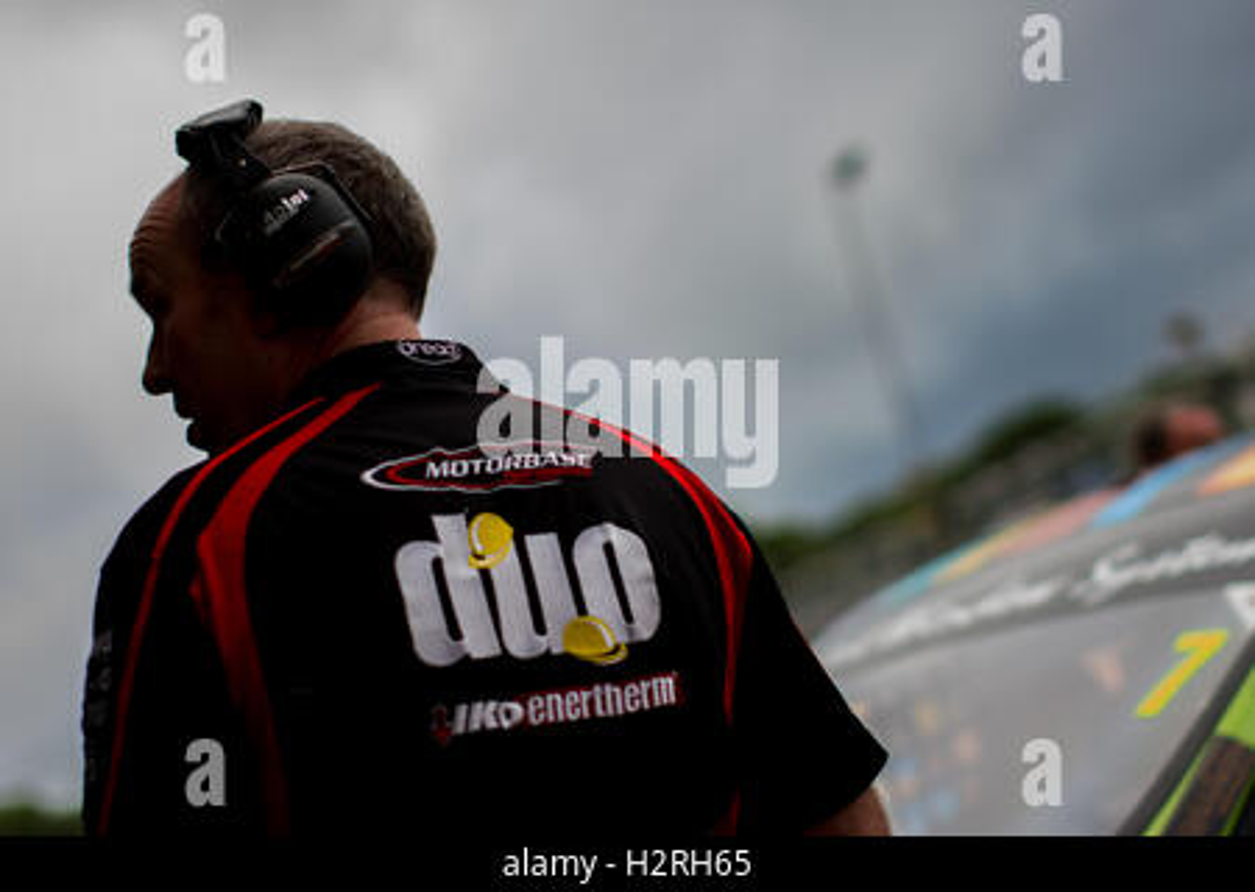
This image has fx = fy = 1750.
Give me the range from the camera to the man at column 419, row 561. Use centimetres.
109.6
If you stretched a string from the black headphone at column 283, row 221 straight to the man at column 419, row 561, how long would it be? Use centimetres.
27.5
